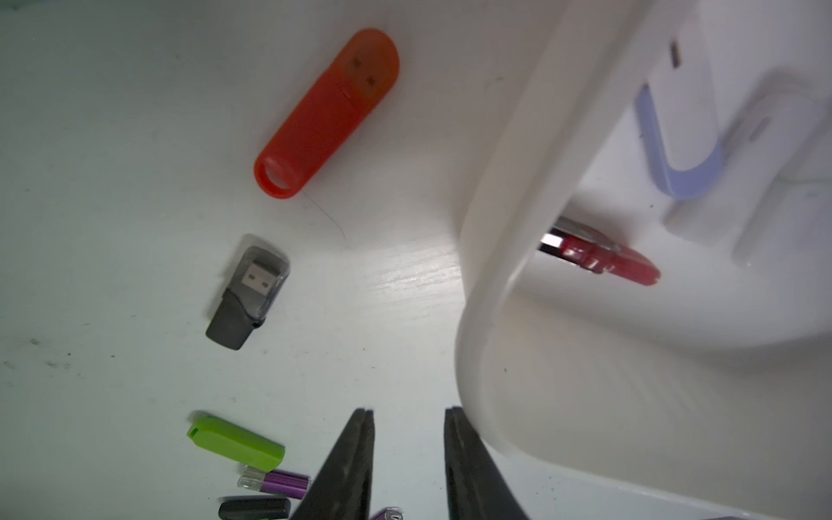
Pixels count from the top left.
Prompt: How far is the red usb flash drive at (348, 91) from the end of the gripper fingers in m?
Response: approximately 0.101 metres

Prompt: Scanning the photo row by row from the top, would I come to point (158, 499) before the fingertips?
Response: no

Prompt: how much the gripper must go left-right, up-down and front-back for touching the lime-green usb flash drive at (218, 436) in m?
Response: 0.117 metres to the left, 0.082 metres down, 0.049 metres forward

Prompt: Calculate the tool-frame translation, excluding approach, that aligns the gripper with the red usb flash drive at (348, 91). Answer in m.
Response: 0.020 metres to the left, 0.090 metres up

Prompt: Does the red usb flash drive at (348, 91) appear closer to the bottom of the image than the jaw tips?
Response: no

